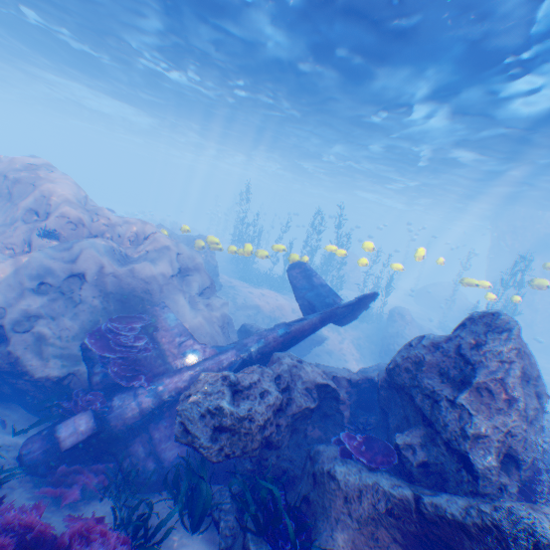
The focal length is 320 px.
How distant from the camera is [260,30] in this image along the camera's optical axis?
13057 mm

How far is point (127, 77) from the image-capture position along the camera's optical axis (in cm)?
2291

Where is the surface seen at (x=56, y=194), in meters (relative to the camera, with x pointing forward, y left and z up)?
(12.18, 8.54, 3.10)

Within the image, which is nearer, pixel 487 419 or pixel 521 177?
pixel 487 419

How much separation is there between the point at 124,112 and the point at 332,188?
31.0m

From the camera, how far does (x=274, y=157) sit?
127 feet

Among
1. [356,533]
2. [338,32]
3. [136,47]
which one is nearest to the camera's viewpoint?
[356,533]

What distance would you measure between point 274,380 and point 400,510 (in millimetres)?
3136

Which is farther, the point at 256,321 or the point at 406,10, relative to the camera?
the point at 256,321

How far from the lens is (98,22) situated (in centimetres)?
1578

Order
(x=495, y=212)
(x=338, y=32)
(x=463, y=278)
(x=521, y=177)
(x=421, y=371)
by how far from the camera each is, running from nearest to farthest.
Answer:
(x=421, y=371)
(x=338, y=32)
(x=463, y=278)
(x=521, y=177)
(x=495, y=212)

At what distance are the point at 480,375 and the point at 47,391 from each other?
1012 centimetres

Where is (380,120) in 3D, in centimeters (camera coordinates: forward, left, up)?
(1919, -608, 891)

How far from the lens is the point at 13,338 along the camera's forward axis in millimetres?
7899

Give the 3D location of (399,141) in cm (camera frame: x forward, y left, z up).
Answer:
(2195, -822, 881)

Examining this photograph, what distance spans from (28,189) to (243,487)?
13.3 m

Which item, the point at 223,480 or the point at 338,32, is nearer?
the point at 223,480

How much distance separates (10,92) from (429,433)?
191 feet

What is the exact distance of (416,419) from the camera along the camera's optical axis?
250 inches

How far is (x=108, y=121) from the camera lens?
43972 mm

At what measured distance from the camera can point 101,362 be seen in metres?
8.10

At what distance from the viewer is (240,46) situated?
14683 millimetres

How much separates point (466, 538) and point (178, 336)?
7.15 metres
